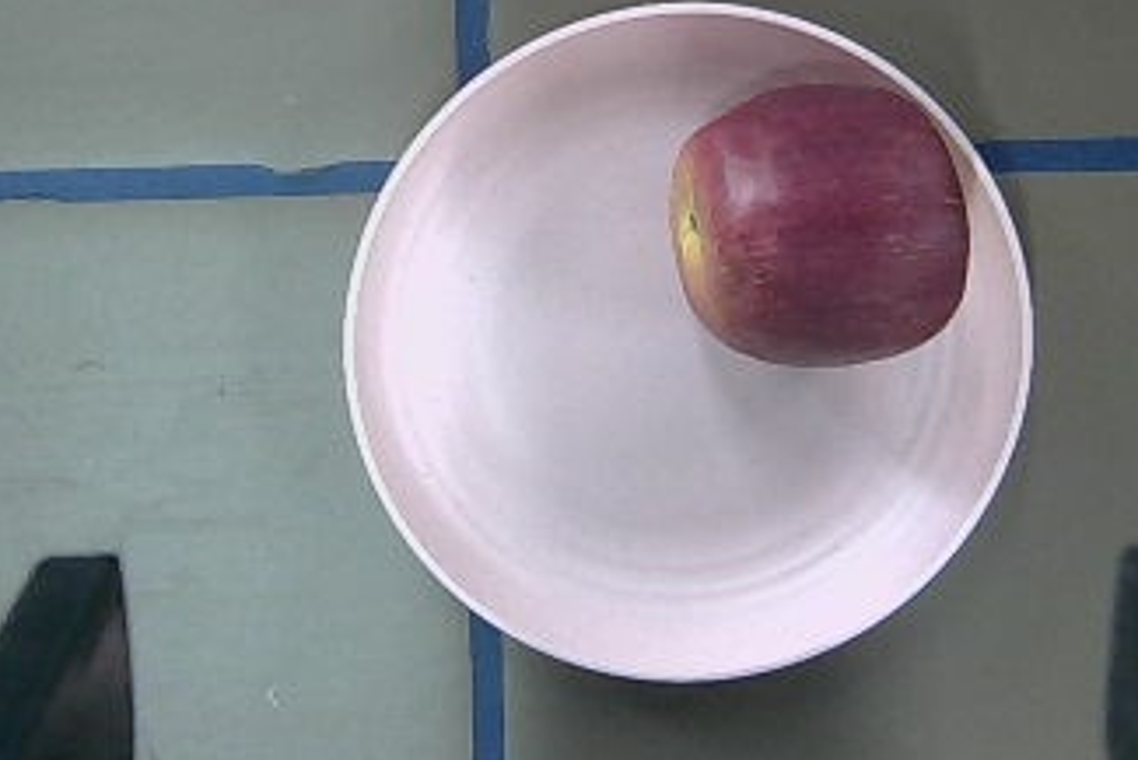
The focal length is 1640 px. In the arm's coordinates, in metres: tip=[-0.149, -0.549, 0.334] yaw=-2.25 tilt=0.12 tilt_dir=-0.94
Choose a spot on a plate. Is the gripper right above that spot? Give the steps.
Plate: pixel (509, 453)
Spot straight below the gripper: (528, 234)
Offset right in the image ≈ -0.006 m
Offset up in the image ≈ -0.067 m
Image right, in the arm's axes = (cos(yaw), sin(yaw)) = (cos(-2.25), sin(-2.25)) = (-0.628, -0.778)
Image up, in the arm's axes = (-sin(yaw), cos(yaw)) = (0.778, -0.628)
Move = offset right * image right + offset up * image up = -0.006 * (-0.628, -0.778) + (-0.067) * (0.778, -0.628) = (-0.048, 0.047) m
New position = tip + move = (-0.149, -0.549) + (-0.048, 0.047) = (-0.197, -0.502) m
Length of the move = sqrt((-0.048)^2 + 0.047^2) = 0.067 m
Lined up (within 0.02 m)? 0.067 >= 0.02, so no
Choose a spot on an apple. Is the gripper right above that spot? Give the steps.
Apple: pixel (821, 229)
Spot straight below the gripper: (528, 234)
Offset right in the image ≈ 0.072 m
Offset up in the image ≈ 0.008 m
Image right, in the arm's axes = (cos(yaw), sin(yaw)) = (cos(-2.25), sin(-2.25)) = (-0.628, -0.778)
Image up, in the arm's axes = (-sin(yaw), cos(yaw)) = (0.778, -0.628)
Move = offset right * image right + offset up * image up = 0.072 * (-0.628, -0.778) + 0.008 * (0.778, -0.628) = (-0.039, -0.061) m
New position = tip + move = (-0.149, -0.549) + (-0.039, -0.061) = (-0.188, -0.610) m
Length of the move = sqrt((-0.039)^2 + (-0.061)^2) = 0.072 m
Lined up (within 0.02 m)? 0.072 >= 0.02, so no
